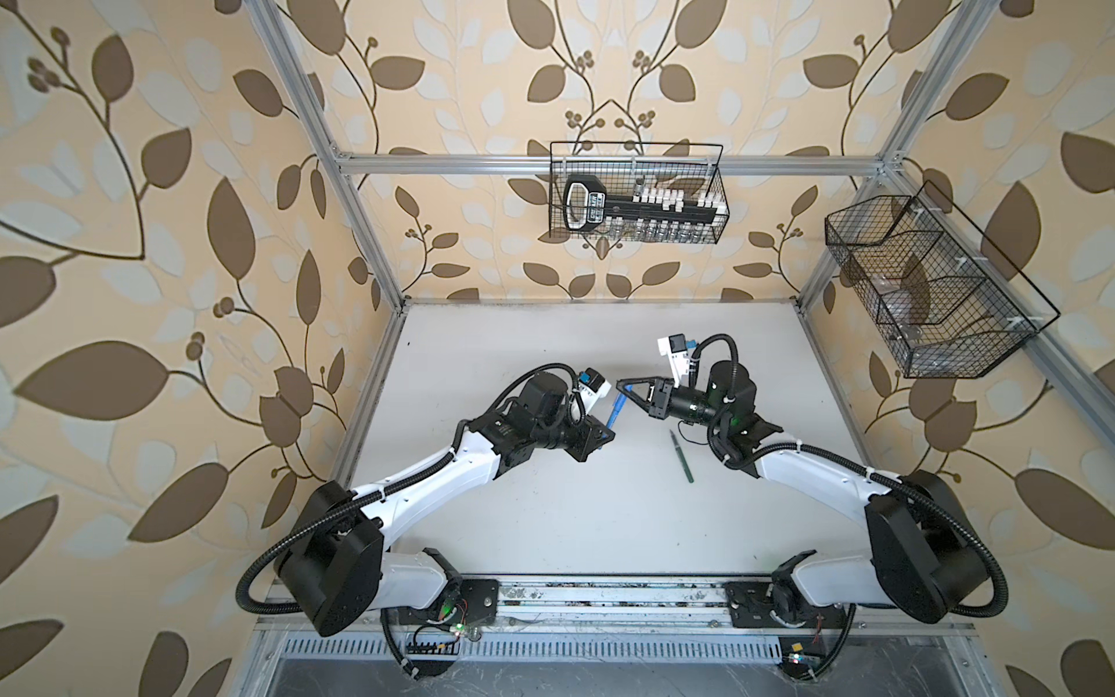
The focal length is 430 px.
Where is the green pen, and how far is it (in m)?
(683, 464), 0.914 m
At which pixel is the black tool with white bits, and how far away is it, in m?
(664, 201), 0.831 m
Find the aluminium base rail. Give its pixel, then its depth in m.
(531, 621), 0.742 m
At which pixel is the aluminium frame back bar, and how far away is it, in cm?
(684, 164), 91.6 cm
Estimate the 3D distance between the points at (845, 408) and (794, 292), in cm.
35.9
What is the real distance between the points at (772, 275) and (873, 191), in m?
0.296
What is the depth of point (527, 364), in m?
0.762
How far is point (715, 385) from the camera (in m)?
0.650
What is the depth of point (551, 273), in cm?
118.8
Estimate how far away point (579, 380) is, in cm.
71.6
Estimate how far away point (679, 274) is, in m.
1.186
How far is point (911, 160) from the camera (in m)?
0.878
